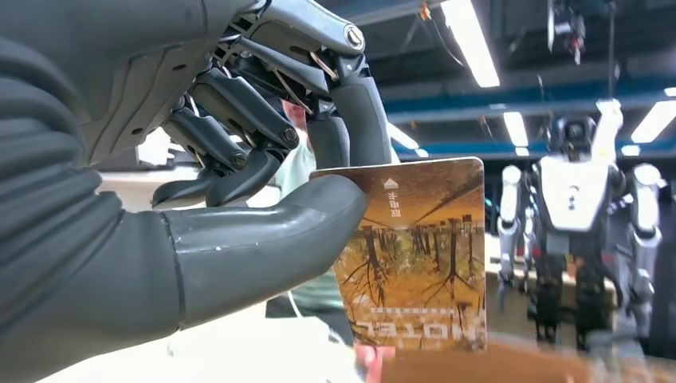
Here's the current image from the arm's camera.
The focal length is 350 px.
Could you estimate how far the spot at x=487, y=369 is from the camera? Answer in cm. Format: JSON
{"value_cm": 21.8}
